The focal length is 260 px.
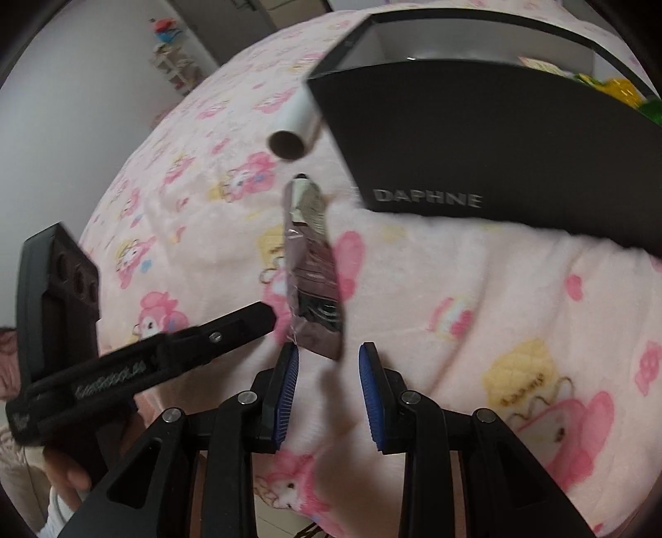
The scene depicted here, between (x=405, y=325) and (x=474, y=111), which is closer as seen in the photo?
(x=474, y=111)

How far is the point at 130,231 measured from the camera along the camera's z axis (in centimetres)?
32.4

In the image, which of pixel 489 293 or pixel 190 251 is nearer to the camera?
pixel 489 293

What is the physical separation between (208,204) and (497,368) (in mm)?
295

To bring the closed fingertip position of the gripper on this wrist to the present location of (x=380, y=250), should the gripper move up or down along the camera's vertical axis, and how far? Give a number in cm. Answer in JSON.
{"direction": "up", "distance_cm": 5.7}

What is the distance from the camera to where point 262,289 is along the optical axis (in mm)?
175

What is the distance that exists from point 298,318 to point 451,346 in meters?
0.078

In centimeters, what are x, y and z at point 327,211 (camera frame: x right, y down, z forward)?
(0.0, -5.3, 18.4)

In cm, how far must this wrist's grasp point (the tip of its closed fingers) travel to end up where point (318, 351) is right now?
0.6

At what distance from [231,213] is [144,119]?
7.798ft

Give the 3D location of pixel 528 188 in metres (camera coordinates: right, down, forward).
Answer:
(0.118, -0.055, 0.107)

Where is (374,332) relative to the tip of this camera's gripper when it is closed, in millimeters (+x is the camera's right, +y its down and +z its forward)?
(24, -10, 4)

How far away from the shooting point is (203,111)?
1.538 ft

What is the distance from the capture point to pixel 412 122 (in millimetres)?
104

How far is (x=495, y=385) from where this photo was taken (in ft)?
0.305

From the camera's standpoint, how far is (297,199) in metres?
0.163

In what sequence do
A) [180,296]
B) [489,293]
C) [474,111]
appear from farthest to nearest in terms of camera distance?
1. [180,296]
2. [489,293]
3. [474,111]

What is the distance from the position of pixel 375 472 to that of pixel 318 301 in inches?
3.82

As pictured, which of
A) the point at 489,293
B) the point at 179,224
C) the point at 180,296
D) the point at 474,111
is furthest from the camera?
the point at 179,224

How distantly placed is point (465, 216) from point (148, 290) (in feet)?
0.988

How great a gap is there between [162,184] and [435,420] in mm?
467

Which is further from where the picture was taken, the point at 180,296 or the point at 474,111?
the point at 180,296

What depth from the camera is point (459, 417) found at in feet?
0.230

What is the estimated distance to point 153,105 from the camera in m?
1.462

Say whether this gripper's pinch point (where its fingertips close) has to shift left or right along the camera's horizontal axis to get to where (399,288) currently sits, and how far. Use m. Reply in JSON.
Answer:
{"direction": "right", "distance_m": 0.039}

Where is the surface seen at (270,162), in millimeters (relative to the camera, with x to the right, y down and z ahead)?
(-60, -128, 245)

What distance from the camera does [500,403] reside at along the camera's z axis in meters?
0.088
